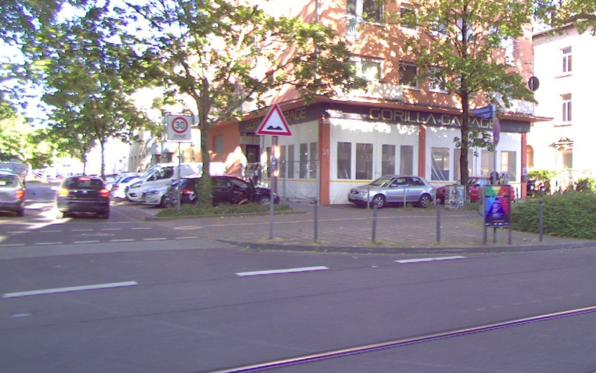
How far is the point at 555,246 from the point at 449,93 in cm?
1758

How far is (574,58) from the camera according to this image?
38.4 m

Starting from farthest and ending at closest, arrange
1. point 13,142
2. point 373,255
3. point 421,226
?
point 13,142 → point 421,226 → point 373,255

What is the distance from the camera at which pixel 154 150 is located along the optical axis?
56153 mm

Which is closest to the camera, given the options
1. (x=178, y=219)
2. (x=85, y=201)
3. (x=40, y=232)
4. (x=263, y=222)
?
(x=40, y=232)

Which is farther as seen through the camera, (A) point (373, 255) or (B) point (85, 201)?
(B) point (85, 201)

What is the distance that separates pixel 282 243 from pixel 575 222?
23.8ft

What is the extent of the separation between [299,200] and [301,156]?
97.6 inches

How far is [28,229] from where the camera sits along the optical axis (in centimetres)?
1373

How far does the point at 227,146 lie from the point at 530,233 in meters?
26.0

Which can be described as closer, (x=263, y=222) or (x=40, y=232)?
(x=40, y=232)

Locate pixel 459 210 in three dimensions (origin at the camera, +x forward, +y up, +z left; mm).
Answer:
(20407, -898, -6393)

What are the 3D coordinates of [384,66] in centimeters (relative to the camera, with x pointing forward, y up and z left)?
(2542, 562, -422)

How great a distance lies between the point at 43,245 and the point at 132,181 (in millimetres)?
16099

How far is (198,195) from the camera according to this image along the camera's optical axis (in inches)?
770

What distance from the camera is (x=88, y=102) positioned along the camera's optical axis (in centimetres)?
4315

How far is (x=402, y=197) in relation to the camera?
2188cm

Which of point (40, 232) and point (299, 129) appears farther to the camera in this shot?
point (299, 129)

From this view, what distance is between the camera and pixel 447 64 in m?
22.1

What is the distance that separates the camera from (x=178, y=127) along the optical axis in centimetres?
1862

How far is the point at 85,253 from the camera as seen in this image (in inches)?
410

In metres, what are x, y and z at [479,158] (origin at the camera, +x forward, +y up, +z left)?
(28.25, 1.46, -9.96)

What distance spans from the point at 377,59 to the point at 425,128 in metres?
4.24
